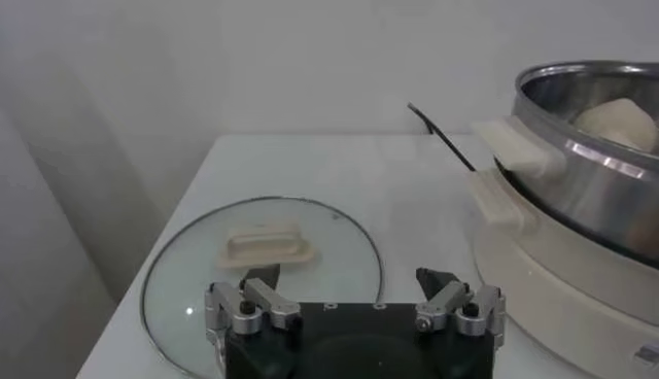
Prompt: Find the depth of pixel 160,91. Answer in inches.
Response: 25.4 inches.

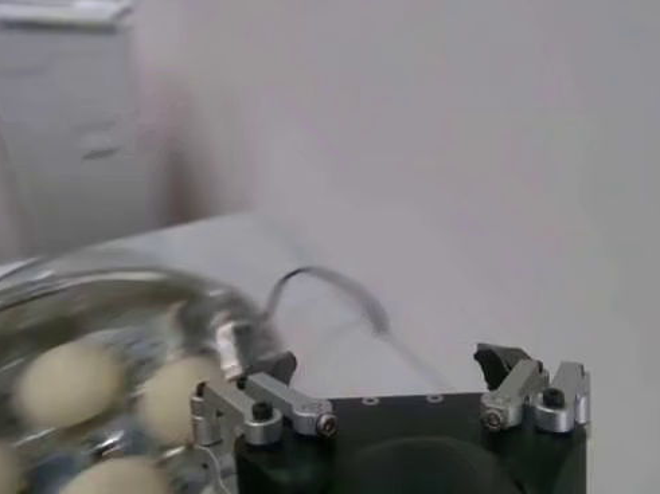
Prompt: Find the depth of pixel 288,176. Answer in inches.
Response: 30.3 inches.

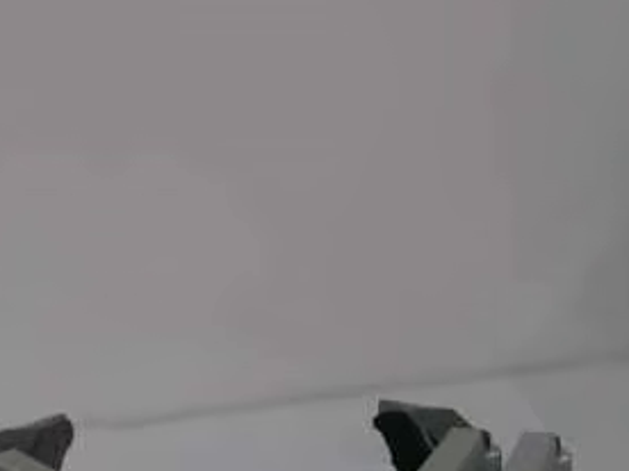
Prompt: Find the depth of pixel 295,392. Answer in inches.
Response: 22.6 inches.

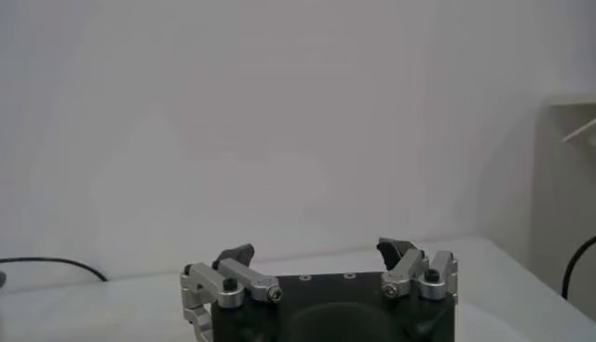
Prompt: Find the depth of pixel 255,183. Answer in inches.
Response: 21.5 inches.

